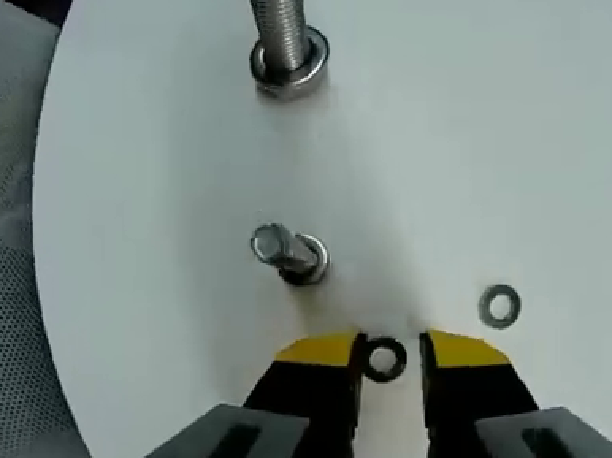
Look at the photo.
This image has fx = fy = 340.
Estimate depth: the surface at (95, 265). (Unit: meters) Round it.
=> The surface at (95, 265) sits about 0.16 meters away.
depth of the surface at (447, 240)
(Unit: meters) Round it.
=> Approximately 0.14 meters.
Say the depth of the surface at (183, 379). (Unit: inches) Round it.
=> About 6 inches from the camera.
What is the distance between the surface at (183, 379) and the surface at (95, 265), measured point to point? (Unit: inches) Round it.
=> roughly 3 inches
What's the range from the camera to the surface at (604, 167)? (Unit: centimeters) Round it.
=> It's roughly 13 centimeters from the lens.
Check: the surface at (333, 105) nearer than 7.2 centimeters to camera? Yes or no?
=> No.
